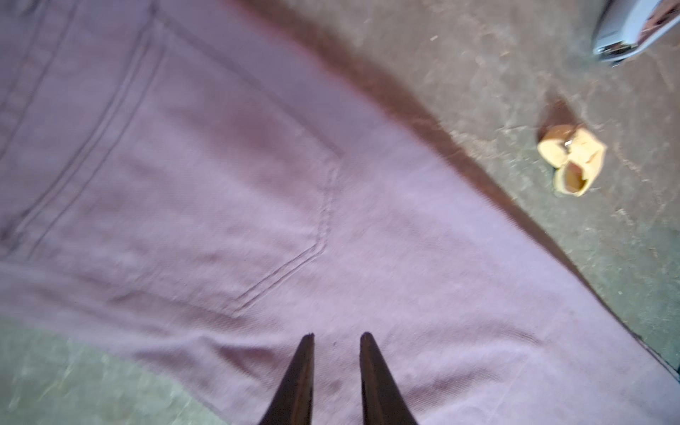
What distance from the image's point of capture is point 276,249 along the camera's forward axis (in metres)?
0.17

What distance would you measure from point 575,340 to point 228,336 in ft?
1.22

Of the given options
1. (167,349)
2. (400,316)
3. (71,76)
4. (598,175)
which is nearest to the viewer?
(71,76)

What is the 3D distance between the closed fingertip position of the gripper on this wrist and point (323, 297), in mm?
88

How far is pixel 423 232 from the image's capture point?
7.58 inches

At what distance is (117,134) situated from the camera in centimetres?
13.2

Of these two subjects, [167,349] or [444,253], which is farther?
[444,253]

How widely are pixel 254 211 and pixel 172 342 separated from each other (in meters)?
0.09

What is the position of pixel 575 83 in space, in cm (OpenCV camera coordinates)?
(20.2, -10.2, 20.3)

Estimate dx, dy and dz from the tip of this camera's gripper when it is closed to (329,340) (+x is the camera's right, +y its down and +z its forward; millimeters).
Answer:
(-6, 46, 97)

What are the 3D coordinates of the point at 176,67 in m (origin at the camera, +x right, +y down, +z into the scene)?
(-0.090, -0.075, 0.133)

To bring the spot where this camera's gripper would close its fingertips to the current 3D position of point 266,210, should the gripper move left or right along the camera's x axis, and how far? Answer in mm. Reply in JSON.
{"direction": "left", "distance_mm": 47}

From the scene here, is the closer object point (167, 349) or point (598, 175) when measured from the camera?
point (167, 349)

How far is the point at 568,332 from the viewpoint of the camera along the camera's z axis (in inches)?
10.61

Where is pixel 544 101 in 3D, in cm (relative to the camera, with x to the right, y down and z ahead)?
(17.3, -8.5, 19.9)

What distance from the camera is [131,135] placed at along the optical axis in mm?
133

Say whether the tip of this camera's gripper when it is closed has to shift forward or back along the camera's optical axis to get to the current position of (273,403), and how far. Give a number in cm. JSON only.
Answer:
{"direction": "back", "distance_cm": 3.1}

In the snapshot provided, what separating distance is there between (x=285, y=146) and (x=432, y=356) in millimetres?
214

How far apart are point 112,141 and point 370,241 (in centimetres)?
16.7

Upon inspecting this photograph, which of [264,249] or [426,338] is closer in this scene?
[264,249]

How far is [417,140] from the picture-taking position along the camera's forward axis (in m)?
0.18

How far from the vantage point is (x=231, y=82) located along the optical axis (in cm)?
14.2

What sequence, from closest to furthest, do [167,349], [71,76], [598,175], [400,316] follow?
[71,76] → [167,349] → [400,316] → [598,175]

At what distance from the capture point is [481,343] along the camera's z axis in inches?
9.23

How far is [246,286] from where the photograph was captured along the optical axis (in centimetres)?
16.3

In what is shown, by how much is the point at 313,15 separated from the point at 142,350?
0.725ft

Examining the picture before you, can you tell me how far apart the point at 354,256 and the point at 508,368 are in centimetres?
22.4
